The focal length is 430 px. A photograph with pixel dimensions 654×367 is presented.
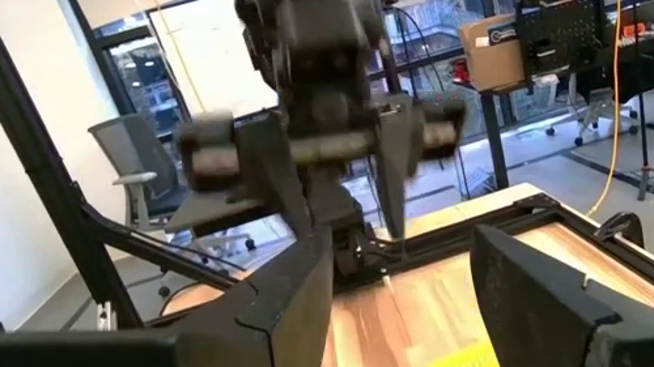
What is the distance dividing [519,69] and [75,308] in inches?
126.66

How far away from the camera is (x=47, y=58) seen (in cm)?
309.0

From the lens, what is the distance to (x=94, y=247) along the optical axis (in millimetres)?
659

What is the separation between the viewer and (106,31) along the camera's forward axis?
3357 mm

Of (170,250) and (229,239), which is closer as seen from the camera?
(170,250)

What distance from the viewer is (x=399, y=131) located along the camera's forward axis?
10.51 inches

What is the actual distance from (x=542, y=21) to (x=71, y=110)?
3.149 meters

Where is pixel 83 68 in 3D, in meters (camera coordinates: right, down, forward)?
(-1.818, -0.867, 3.306)

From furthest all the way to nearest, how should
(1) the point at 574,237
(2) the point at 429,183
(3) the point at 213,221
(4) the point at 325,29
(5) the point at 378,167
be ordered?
(2) the point at 429,183 > (3) the point at 213,221 > (1) the point at 574,237 > (5) the point at 378,167 > (4) the point at 325,29

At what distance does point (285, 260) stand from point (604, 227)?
651mm

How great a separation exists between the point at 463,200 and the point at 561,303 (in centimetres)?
277.7

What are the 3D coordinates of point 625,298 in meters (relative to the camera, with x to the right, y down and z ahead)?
(0.047, 0.018, 0.063)

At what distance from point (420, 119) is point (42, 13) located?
3.678 meters

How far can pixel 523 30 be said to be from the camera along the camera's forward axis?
6.611ft

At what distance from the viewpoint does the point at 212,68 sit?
3.072 meters

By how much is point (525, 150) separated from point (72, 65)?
3482 mm

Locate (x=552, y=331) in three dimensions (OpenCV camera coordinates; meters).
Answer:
(0.036, 0.024, 0.065)

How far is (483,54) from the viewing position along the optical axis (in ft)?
7.037

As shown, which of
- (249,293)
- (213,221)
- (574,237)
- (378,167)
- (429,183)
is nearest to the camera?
(249,293)

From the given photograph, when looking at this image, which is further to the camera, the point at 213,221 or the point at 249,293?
the point at 213,221

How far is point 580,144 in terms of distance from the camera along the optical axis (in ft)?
9.563

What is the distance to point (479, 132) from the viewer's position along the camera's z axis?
11.046 ft

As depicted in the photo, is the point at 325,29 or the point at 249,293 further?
the point at 325,29
